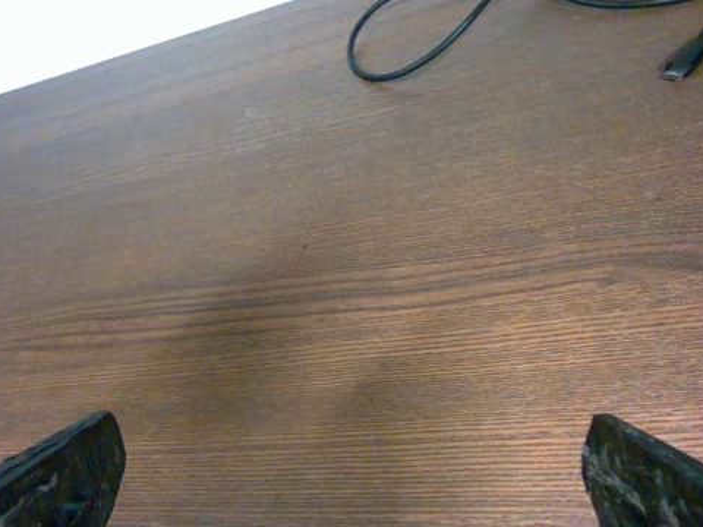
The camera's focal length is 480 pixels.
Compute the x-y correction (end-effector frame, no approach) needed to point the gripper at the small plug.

right: 21.1 centimetres, up: 6.5 centimetres

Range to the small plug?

30.2 centimetres

